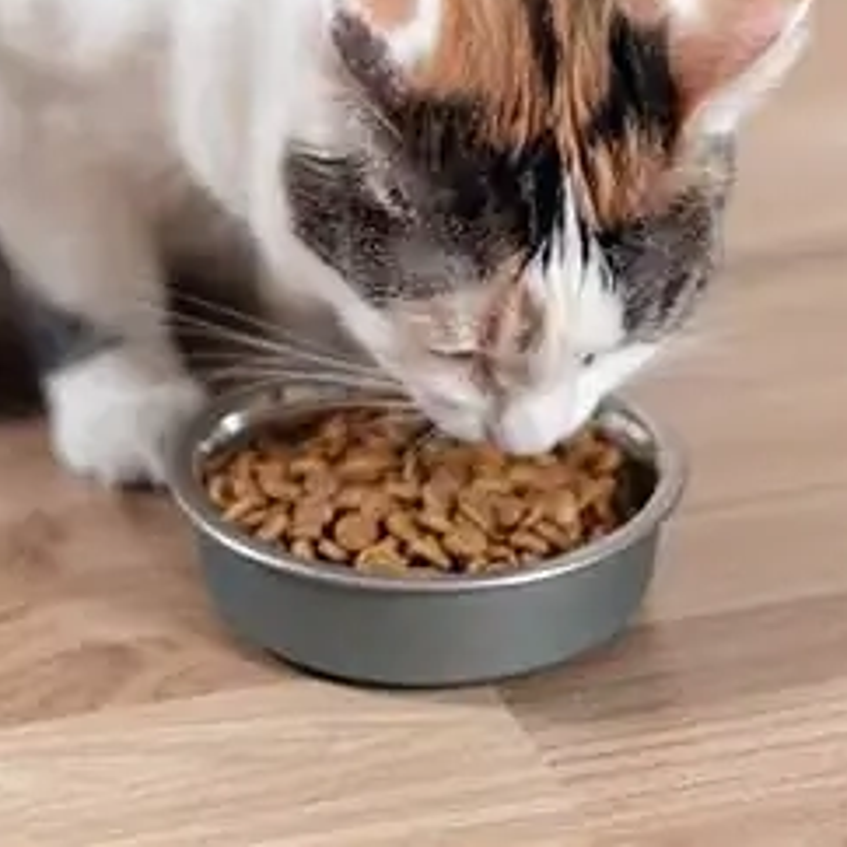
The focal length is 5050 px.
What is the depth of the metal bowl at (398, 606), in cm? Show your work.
Edge pixels: (170, 486), (675, 509)
True size ≈ 12.0 cm
Apparent size = sqrt((675 - 170)^2 + (509 - 486)^2) = 506 px
Depth = focal length * true size / apparent size = 5050 * 12.0 / 506 = 119.8 cm
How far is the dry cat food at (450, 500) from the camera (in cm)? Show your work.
Edge pixels: (203, 467), (638, 508)
True size ≈ 10.5 cm
Apparent size = sqrt((638 - 203)^2 + (508 - 467)^2) = 437 px
Depth = focal length * true size / apparent size = 5050 * 10.5 / 437 = 121.3 cm
